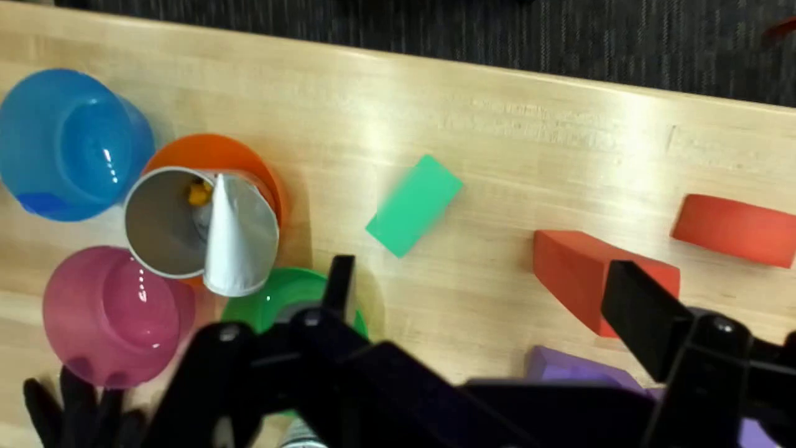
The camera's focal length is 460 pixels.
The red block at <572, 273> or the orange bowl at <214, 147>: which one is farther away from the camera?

The orange bowl.

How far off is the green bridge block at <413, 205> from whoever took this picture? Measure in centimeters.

33.5 cm.

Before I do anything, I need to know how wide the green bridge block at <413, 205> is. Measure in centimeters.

3.9 cm.

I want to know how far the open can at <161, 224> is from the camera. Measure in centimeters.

34.5 cm.

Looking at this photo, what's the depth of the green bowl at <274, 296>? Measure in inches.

15.4 in.

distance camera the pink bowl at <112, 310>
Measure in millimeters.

413 mm.

